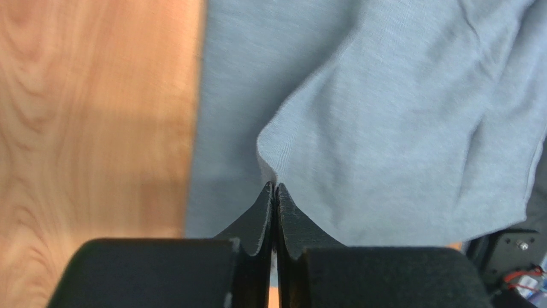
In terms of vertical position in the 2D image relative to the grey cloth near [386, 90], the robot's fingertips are further down.
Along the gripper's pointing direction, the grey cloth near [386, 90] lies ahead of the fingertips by 3.7 inches.
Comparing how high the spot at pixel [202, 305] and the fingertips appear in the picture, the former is lower.
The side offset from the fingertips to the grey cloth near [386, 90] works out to 3.3 inches right.
